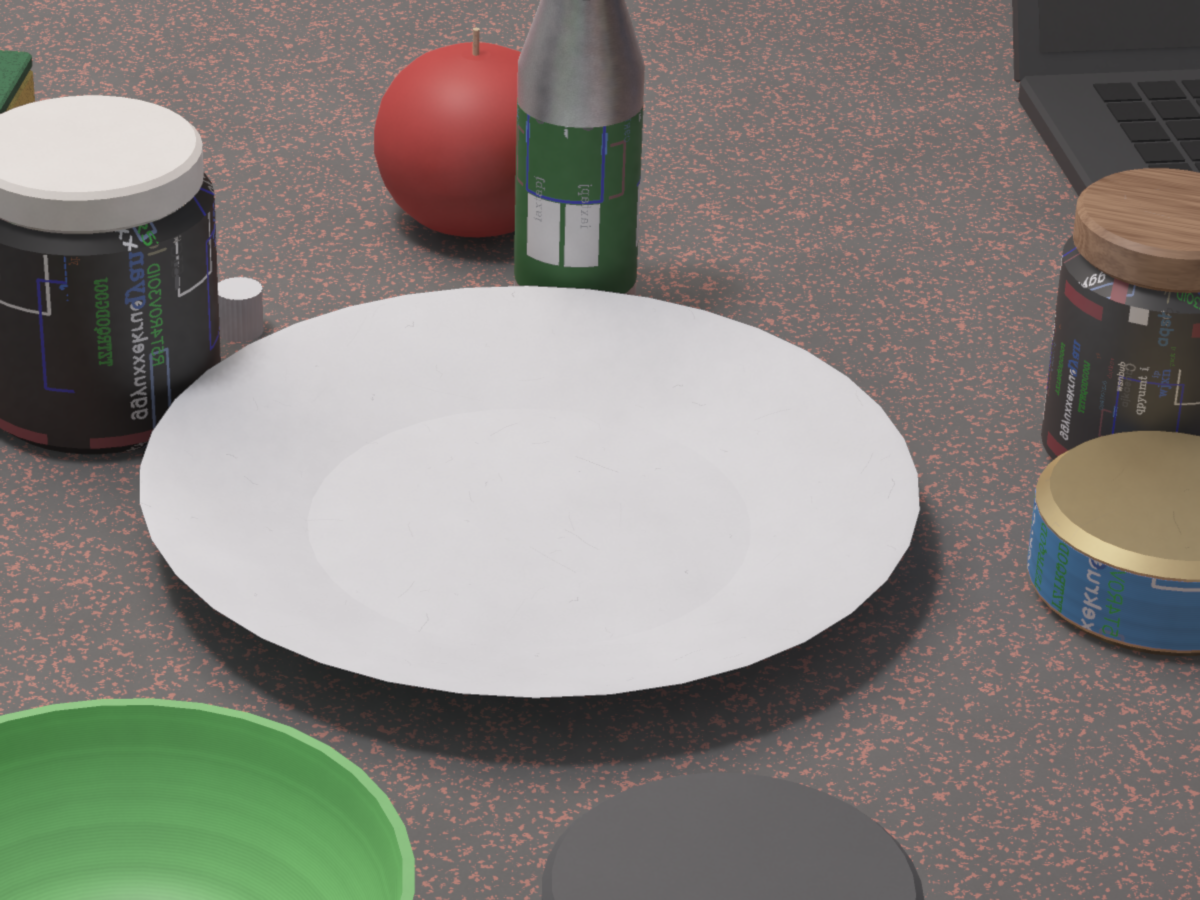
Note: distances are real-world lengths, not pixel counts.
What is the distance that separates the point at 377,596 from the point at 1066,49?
473 mm

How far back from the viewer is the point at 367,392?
3.562 feet

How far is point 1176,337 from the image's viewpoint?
40.10 inches

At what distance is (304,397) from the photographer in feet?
3.528

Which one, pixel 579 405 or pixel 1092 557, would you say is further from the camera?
pixel 579 405

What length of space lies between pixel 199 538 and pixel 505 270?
0.771 ft

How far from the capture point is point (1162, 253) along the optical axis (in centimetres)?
100.8

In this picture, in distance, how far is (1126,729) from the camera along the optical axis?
37.32 inches

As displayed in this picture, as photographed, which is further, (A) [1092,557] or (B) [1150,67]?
(B) [1150,67]

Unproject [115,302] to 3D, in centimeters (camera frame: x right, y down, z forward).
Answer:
(-15.7, -4.8, 103.1)

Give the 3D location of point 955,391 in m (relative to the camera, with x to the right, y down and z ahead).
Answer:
(0.125, -0.021, 1.118)

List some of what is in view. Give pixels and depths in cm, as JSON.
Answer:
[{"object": "plate", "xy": [529, 491], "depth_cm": 104.5}, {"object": "jar", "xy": [102, 271], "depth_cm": 102.4}]

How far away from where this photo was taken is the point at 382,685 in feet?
3.137

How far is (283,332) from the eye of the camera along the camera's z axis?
109.3 cm

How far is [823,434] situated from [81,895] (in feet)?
1.049

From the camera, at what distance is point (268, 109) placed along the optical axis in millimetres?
1299

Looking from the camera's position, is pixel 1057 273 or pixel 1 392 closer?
pixel 1 392

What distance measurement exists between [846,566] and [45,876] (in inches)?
10.73
